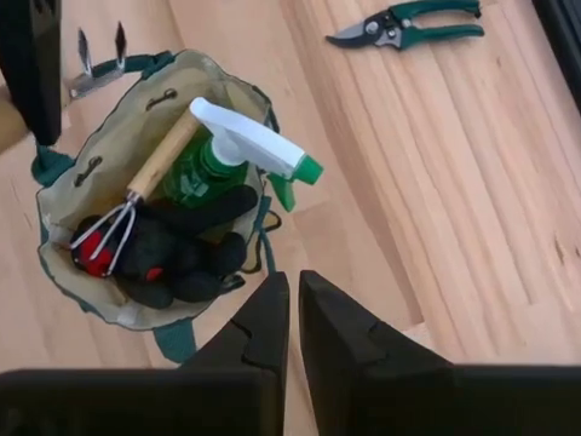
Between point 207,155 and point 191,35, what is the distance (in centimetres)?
20.8

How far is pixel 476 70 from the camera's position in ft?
1.47

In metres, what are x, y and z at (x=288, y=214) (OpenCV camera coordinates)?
(-0.003, -0.003, 0.409)

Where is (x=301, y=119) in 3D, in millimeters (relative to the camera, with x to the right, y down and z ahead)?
(11, -105, 420)

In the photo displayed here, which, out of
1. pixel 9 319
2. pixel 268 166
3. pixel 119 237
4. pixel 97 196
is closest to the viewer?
pixel 268 166

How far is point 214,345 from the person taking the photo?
0.212ft

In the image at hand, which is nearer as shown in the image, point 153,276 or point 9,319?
point 153,276

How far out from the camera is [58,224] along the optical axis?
25.6 centimetres

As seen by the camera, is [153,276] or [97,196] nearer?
[153,276]

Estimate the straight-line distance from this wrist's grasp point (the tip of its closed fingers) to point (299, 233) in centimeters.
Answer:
30.0

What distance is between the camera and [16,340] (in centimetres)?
36.6

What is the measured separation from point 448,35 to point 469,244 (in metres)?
0.23

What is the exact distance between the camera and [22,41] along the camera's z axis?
0.10 meters

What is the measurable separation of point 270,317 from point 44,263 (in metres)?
0.22

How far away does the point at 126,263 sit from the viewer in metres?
0.27

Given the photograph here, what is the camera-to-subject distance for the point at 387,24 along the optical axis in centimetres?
43.1

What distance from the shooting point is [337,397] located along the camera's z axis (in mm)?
70

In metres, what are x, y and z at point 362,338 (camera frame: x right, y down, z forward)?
(0.012, 0.021, 0.068)

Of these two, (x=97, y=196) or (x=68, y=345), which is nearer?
(x=97, y=196)

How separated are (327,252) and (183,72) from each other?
8.85 inches

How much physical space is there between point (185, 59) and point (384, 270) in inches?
10.96

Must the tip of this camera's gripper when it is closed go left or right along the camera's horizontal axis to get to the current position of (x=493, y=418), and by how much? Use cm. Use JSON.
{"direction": "right", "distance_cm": 1.8}

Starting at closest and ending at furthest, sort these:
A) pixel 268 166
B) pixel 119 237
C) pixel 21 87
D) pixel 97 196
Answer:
pixel 21 87 → pixel 268 166 → pixel 119 237 → pixel 97 196

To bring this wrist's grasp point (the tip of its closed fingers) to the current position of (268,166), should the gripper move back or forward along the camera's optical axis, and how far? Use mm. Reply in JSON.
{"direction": "forward", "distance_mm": 144}

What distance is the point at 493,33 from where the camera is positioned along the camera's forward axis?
456 millimetres

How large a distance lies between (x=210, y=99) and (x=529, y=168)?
13.90 inches

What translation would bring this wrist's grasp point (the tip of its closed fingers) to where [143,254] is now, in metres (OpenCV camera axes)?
(-0.098, 0.005, 0.141)
